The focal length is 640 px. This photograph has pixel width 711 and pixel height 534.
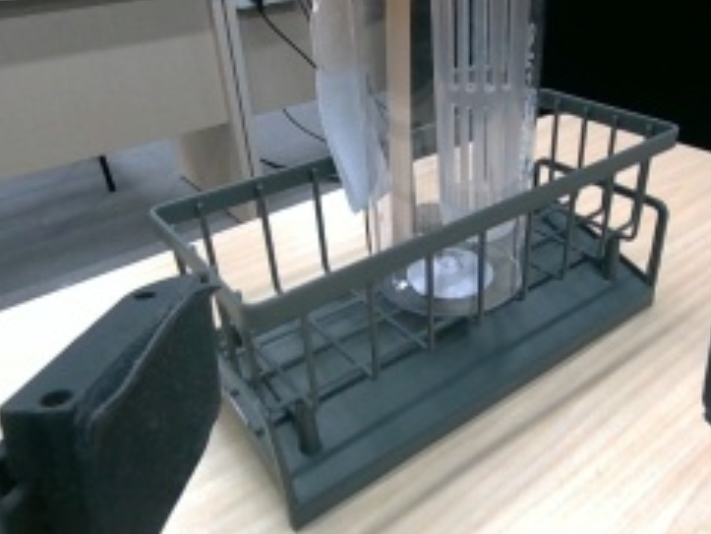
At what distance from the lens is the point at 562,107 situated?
1.171 ft

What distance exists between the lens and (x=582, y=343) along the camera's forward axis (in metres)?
0.319

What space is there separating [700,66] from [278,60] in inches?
45.29

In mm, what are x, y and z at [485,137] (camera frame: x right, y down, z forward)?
(50, -50, 242)

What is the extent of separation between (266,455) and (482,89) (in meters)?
0.163

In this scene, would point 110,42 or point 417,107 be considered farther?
point 110,42

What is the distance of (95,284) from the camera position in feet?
1.392

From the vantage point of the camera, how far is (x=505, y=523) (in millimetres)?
241

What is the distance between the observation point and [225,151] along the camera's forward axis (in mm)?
1796

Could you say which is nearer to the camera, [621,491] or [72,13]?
[621,491]

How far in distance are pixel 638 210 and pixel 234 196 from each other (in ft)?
0.672

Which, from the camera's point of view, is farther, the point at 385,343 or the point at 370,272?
the point at 385,343

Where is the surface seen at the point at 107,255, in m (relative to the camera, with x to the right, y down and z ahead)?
(-0.671, -0.033, 1.813)

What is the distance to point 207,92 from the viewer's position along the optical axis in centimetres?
163.8

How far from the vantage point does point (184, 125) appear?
5.374ft

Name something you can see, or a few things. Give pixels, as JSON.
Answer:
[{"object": "dark grey wire basket", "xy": [615, 151]}]

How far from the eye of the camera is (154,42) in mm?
1512

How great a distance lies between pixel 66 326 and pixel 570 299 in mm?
285
